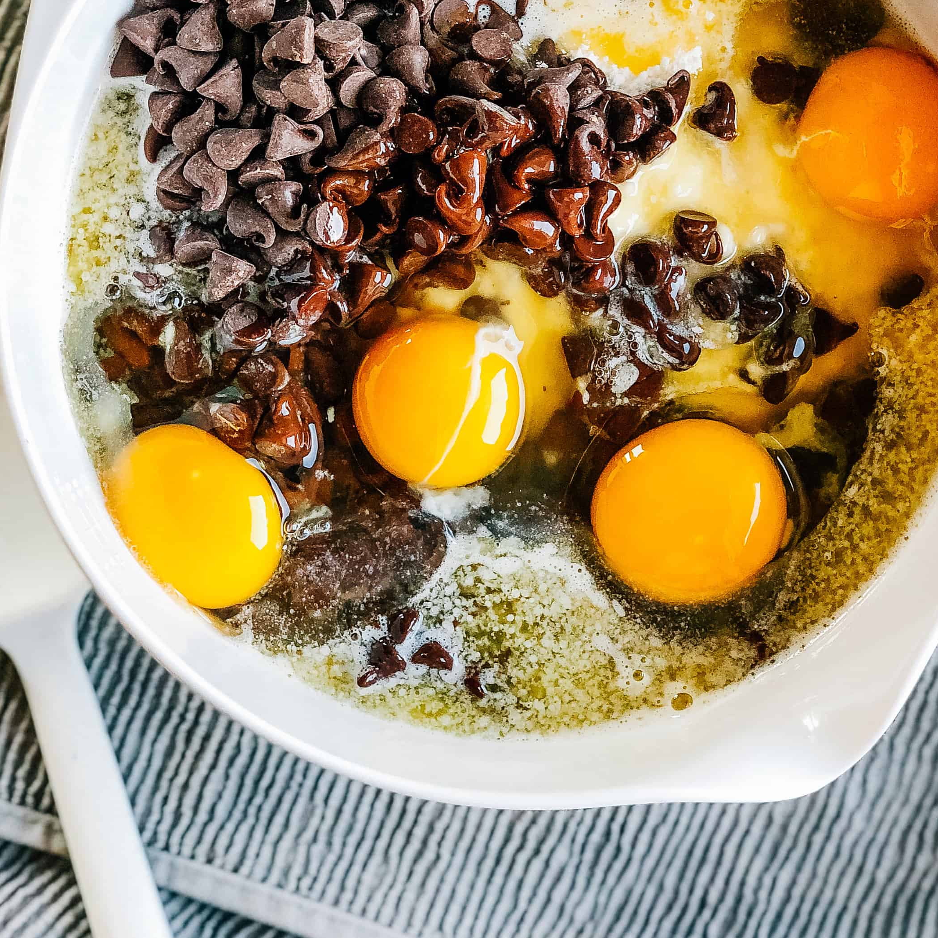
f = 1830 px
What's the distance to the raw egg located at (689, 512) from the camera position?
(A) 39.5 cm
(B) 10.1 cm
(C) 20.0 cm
(A)

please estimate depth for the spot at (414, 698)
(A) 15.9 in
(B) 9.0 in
(A)

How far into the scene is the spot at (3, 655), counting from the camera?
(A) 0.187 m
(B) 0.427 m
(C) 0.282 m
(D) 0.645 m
(B)

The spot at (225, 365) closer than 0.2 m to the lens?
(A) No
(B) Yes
(A)

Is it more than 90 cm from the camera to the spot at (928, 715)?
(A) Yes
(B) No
(B)

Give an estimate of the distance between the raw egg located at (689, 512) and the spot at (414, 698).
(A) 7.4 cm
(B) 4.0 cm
(A)

